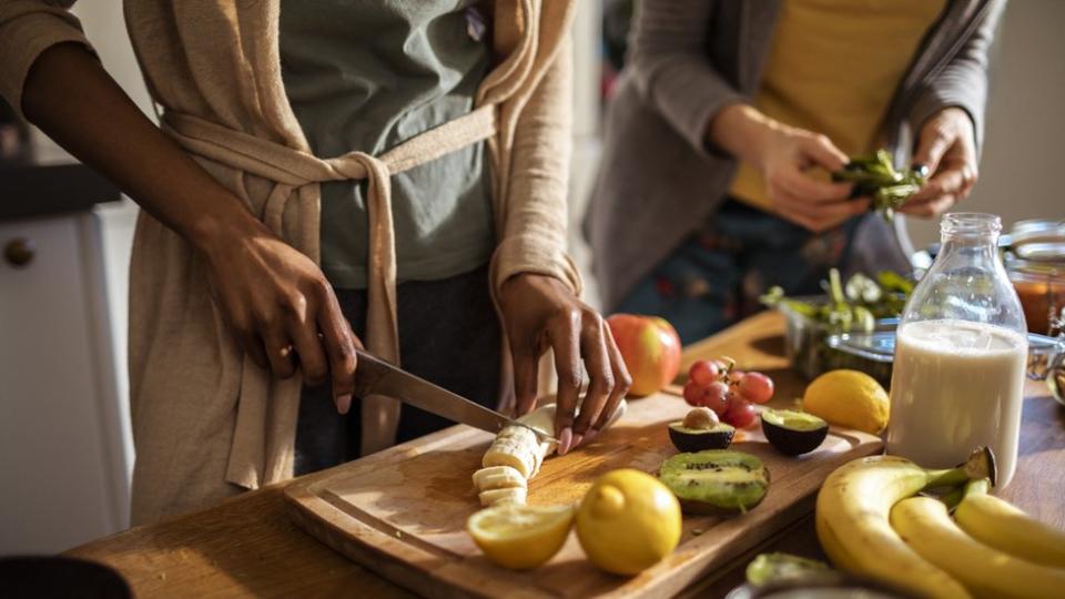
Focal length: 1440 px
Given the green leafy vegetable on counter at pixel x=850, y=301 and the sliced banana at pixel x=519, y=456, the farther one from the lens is the green leafy vegetable on counter.
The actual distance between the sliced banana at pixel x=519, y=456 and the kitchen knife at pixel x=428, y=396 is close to eleven centimetres.
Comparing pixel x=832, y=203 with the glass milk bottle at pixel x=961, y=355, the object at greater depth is pixel x=832, y=203.
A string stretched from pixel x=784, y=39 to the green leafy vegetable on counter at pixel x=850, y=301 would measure thirty-eight centimetres.
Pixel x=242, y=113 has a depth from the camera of one hundred twenty-nine centimetres.
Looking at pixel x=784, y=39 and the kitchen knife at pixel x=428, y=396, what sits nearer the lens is the kitchen knife at pixel x=428, y=396.
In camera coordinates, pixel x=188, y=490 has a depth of one hundred thirty centimetres.
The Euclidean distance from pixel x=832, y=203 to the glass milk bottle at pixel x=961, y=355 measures forty-one centimetres.
